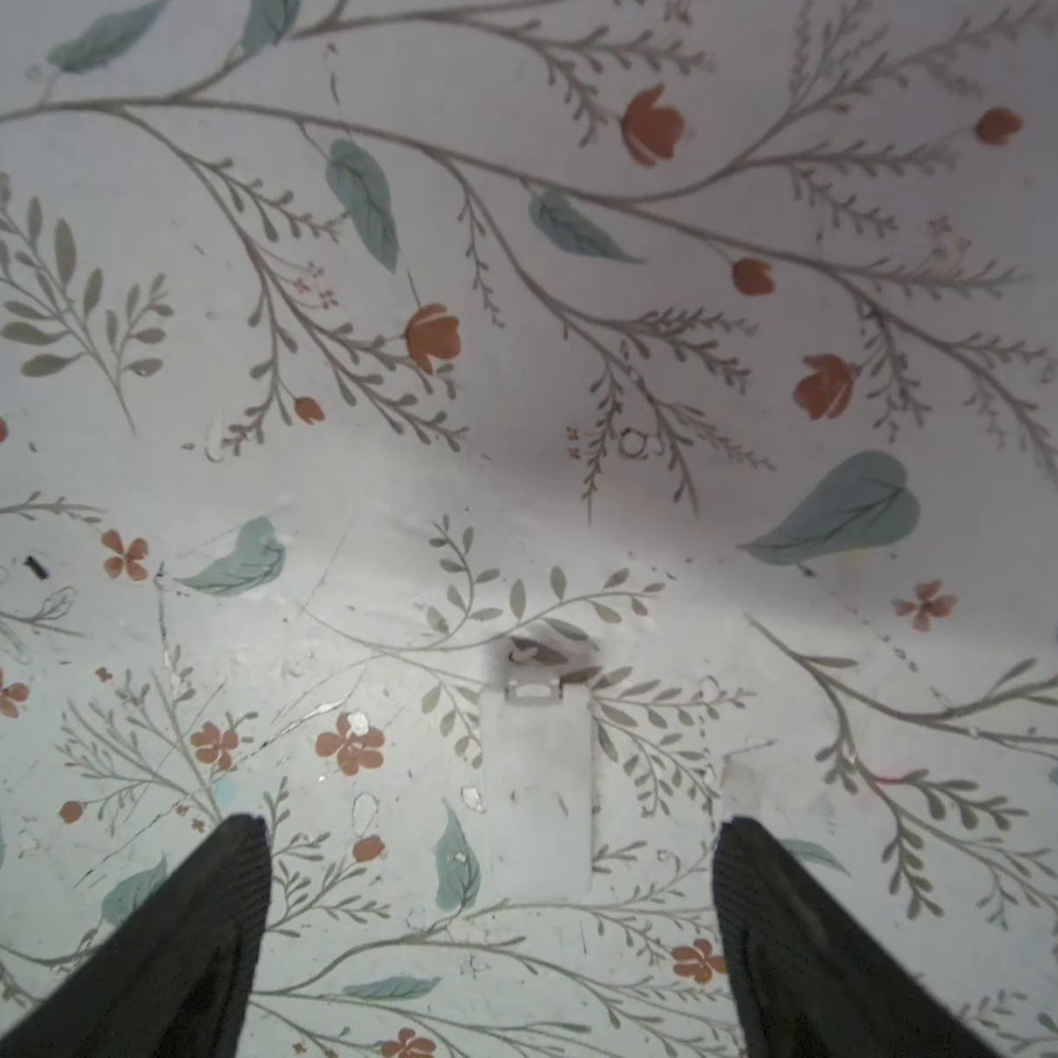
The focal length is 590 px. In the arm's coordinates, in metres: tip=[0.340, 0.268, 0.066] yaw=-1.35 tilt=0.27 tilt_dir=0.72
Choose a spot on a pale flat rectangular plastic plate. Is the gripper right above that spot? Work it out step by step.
Pale flat rectangular plastic plate: at (538, 797)
Going straight down, the gripper lands at: (511, 704)
Error right in the picture: about 0.007 m
Error up in the picture: about -0.023 m
Picture right, in the arm's axes = (cos(yaw), sin(yaw)) = (cos(-1.35), sin(-1.35)) = (0.219, -0.976)
Picture up, in the arm's axes = (-sin(yaw), cos(yaw)) = (0.976, 0.219)
Move = error right * picture right + error up * picture up = 0.007 * (0.219, -0.976) + (-0.023) * (0.976, 0.219) = (-0.021, -0.012) m
Target = tip + move = (0.340, 0.268) + (-0.021, -0.012) = (0.319, 0.256) m
Distance to move = sqrt((-0.021)^2 + (-0.012)^2) = 0.024 m
Lined up (within 0.02 m)? 0.024 >= 0.02, so no
